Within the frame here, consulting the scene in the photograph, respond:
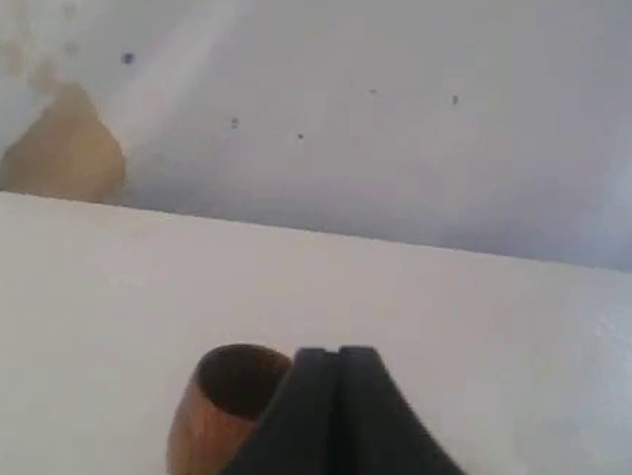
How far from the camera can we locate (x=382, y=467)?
81 mm

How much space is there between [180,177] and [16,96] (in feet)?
0.559

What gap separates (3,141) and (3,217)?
0.087 metres

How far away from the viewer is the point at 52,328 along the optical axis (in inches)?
20.68

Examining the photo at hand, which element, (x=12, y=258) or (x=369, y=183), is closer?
(x=12, y=258)

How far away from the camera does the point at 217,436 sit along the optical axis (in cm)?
38.0

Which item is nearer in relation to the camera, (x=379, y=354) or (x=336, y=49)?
(x=379, y=354)

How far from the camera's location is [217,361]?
41.9 cm

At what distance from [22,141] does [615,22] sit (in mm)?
621

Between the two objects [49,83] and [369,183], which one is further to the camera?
[369,183]

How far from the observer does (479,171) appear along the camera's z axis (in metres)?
0.815

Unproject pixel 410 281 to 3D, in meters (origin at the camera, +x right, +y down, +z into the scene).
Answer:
(0.094, 0.044, 0.712)

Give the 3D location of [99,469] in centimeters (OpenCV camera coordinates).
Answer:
(-12.6, 13.4, 42.7)

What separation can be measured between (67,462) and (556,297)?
520 mm

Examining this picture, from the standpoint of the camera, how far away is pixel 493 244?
0.875 metres

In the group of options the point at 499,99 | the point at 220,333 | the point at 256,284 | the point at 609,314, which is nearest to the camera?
the point at 609,314

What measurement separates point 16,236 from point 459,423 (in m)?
0.396

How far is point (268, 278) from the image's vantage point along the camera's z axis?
0.654 meters

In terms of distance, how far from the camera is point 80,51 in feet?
2.142

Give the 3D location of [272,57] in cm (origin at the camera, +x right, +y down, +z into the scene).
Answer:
(-4.3, -17.7, 69.3)

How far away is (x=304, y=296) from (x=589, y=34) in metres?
0.421

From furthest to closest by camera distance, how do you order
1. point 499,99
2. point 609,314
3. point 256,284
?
1. point 499,99
2. point 256,284
3. point 609,314

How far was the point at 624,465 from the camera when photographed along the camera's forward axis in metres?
0.482
